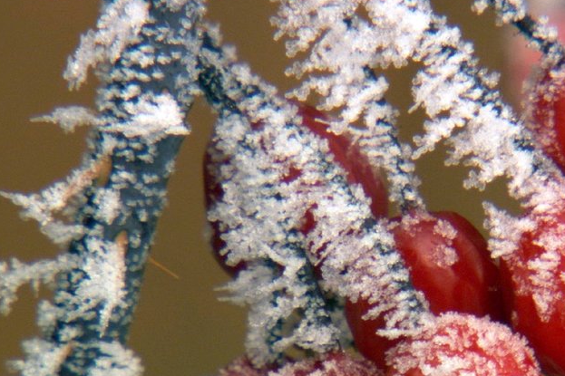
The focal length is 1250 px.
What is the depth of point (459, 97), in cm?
6.6
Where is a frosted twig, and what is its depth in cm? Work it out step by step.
Pixel: (319, 194)
Endpoints: (206, 41), (413, 327)
Span in the image = √((413 − 206)² + (327 − 41)²) = 353 px
Real span ≈ 1.8 cm
Distance from the camera = focal length × real span ÷ span in the image = 1250 × 1.8 ÷ 353 = 6.4 cm
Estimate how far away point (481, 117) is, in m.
0.067
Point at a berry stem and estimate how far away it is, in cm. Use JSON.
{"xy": [79, 325], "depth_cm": 6.7}
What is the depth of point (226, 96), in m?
0.066
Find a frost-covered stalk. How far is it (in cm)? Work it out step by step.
Pixel: (311, 193)
Endpoints: (205, 40), (394, 332)
Span in the image = √((394 − 205)² + (332 − 40)²) = 348 px
Real span ≈ 1.8 cm
Distance from the camera = focal length × real span ÷ span in the image = 1250 × 1.8 ÷ 348 = 6.5 cm
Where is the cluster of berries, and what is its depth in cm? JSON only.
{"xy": [479, 328], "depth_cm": 6.5}
